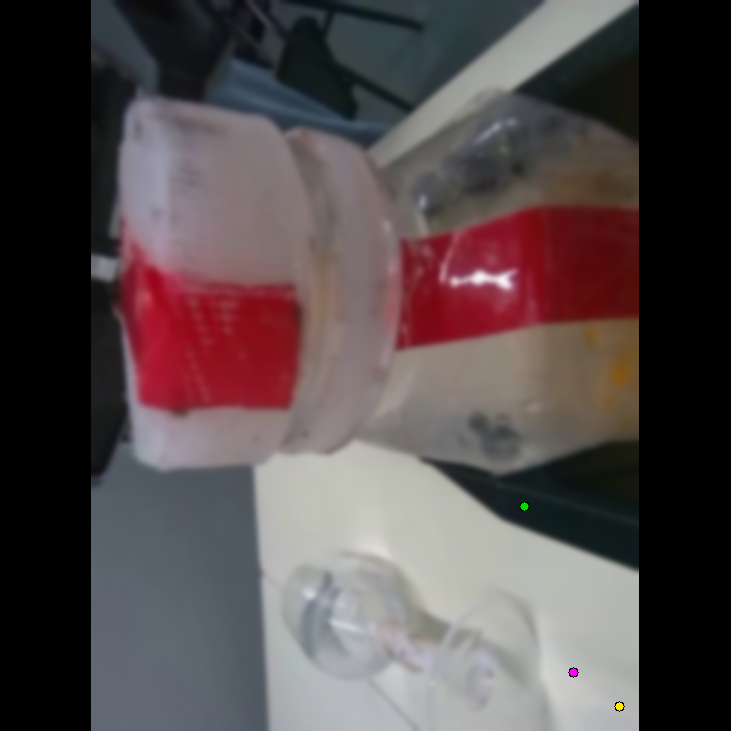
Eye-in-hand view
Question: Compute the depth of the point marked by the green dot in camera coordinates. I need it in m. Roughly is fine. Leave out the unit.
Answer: 0.06

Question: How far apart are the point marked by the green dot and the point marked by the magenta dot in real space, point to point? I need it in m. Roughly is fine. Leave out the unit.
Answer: 0.20

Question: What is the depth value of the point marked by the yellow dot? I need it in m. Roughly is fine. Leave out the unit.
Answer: 0.19

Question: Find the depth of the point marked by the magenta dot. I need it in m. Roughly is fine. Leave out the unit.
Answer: 0.20

